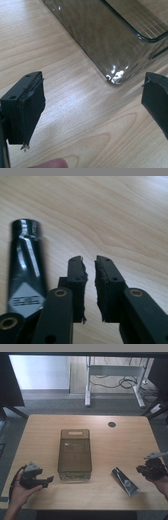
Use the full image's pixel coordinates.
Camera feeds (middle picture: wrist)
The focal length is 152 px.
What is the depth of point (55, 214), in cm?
21.8
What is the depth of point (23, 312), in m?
0.15
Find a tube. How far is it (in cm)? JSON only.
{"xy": [26, 273], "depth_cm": 16.0}
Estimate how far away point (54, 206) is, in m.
0.22
